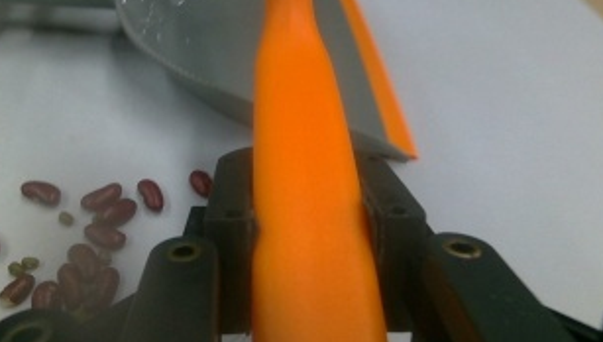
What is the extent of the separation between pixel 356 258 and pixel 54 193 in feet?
0.445

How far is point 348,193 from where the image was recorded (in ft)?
0.281

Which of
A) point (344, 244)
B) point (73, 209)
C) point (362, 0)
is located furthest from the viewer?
point (362, 0)

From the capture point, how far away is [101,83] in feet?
0.683

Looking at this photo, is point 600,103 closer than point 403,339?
No

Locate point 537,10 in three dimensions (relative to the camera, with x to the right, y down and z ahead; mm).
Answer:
(182, -124, 345)

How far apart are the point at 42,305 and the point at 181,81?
10.5cm

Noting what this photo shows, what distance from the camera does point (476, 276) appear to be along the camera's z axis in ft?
0.216

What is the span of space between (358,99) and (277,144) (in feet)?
0.470

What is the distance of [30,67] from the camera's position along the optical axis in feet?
0.676

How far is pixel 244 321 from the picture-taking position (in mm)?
79

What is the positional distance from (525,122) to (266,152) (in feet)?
0.669

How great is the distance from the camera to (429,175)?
207mm

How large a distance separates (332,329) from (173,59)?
0.196 metres

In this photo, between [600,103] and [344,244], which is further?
[600,103]

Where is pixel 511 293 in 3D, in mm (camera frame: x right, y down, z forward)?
(29, 17, 62)

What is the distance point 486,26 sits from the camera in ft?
1.032

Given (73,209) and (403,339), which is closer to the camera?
(403,339)

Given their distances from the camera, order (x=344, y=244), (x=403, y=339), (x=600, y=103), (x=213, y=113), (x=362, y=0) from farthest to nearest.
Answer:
(x=362, y=0), (x=600, y=103), (x=213, y=113), (x=403, y=339), (x=344, y=244)

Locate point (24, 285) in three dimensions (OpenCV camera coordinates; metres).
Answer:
(-0.094, 0.039, 0.136)

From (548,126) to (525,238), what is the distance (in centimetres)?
8.8

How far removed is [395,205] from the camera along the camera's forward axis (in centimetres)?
8.2

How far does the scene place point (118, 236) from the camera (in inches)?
6.12
